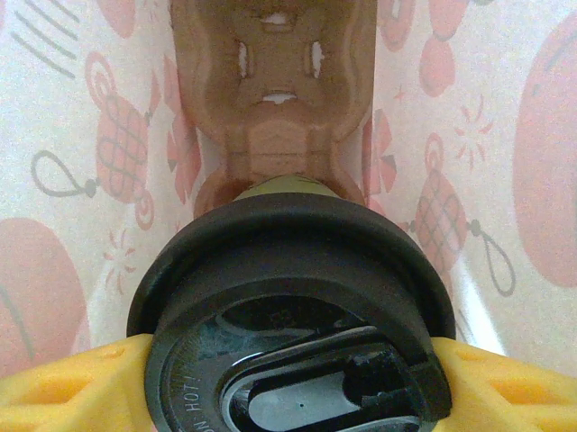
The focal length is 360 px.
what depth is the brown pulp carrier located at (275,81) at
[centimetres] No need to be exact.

21 cm.

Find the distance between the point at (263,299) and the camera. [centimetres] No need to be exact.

The point at (263,299) sits about 7 cm away.

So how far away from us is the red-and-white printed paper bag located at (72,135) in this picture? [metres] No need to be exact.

Maybe 0.10 m.

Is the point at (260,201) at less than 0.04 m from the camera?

no

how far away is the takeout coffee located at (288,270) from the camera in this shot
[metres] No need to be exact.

The depth is 0.07 m.

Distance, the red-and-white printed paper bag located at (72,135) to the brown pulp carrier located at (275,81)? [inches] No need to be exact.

I'd say 6 in.

